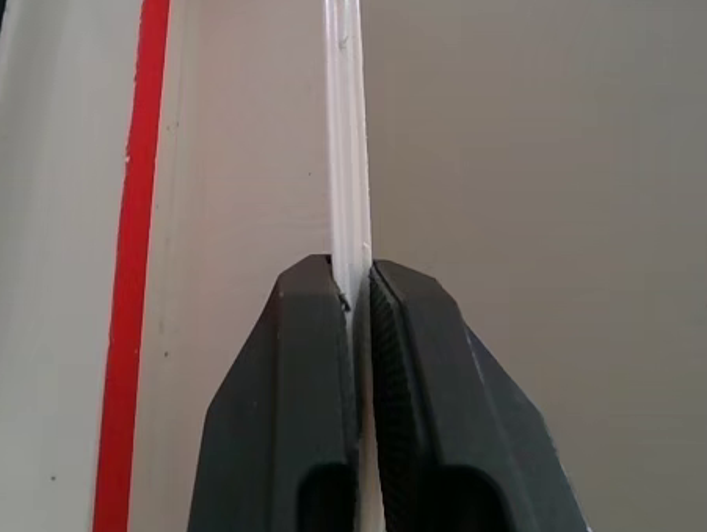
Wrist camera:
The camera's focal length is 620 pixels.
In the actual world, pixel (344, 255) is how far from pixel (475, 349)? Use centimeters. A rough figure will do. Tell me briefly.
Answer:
approx 3 cm
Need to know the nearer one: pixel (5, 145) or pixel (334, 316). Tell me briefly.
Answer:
Pixel (334, 316), I think.
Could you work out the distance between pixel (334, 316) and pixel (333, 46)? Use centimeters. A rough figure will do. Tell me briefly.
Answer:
~5 cm
